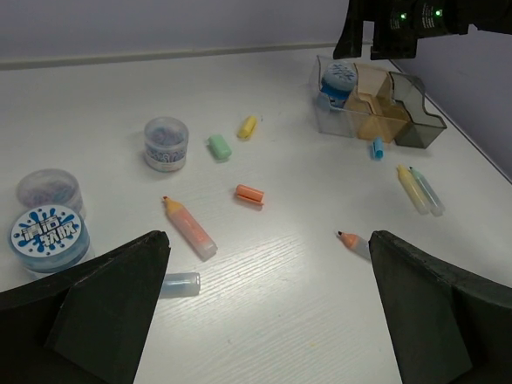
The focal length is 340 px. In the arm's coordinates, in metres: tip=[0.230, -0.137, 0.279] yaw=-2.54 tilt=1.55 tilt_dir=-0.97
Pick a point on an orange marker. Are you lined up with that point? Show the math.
Orange marker: at (185, 222)
Going straight down, the gripper lands at: (207, 367)
Gap right in the picture ≈ -0.050 m
Gap up in the picture ≈ 0.162 m
Picture right, in the arm's axes = (cos(yaw), sin(yaw)) = (cos(-2.54), sin(-2.54)) = (-0.824, -0.566)
Picture up, in the arm's axes = (-sin(yaw), cos(yaw)) = (0.566, -0.824)
Move = gap right × picture right + gap up × picture up = -0.050 × (-0.824, -0.566) + 0.162 × (0.566, -0.824) = (0.133, -0.105) m
Target = tip + move = (0.230, -0.137) + (0.133, -0.105) = (0.363, -0.242) m
Length of the move = √(0.133² + (-0.105)²) = 0.169 m
Lined up (within 0.02 m)? 0.169 ≥ 0.02, so no
